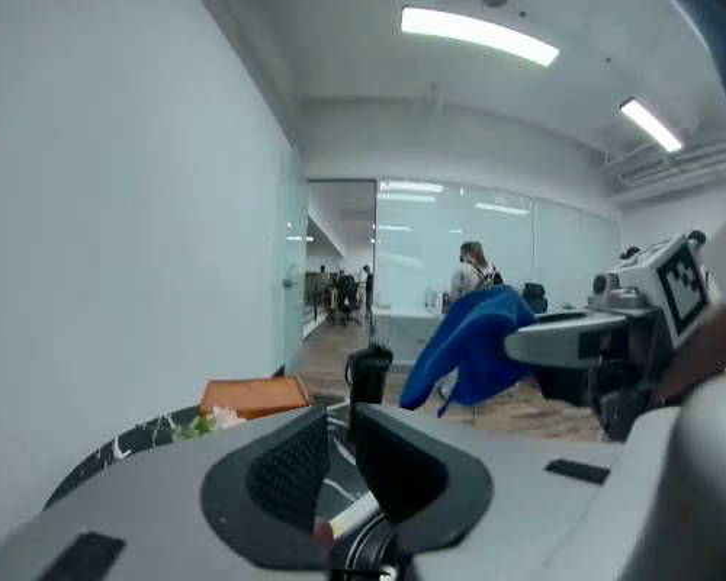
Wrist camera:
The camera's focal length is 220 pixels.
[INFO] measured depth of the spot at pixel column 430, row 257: 2.6 m
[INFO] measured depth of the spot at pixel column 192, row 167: 0.8 m
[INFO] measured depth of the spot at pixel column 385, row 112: 2.3 m
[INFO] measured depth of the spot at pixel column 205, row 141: 0.9 m
